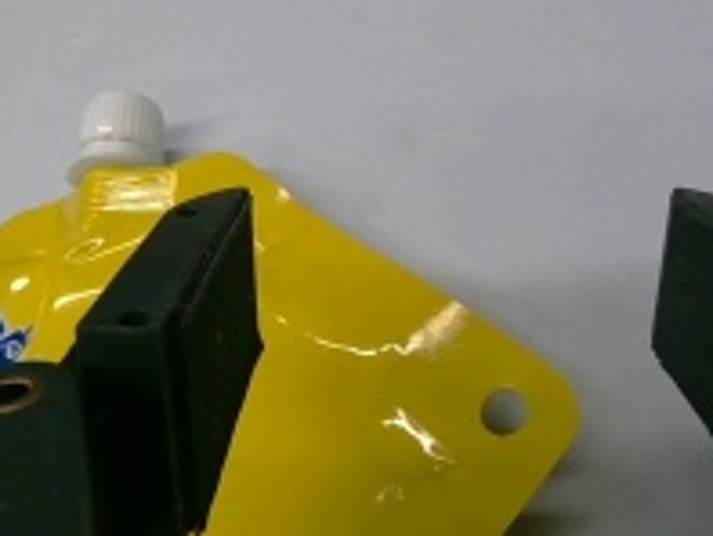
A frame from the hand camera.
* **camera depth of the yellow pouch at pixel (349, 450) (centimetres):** 13.7
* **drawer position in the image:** Can't see any drawer.
